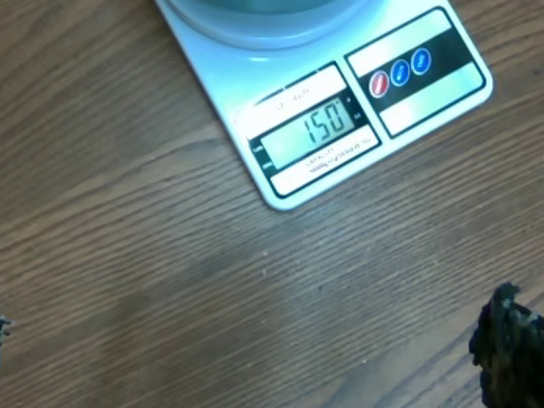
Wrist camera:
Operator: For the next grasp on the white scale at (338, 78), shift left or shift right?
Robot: Right
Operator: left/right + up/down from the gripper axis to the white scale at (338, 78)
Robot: Right by 2.1 inches / down by 0.9 inches
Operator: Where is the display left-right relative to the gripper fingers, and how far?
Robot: Right by 1.7 inches
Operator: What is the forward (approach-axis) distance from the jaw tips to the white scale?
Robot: Around 8.3 inches
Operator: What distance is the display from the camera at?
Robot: Around 11.5 inches
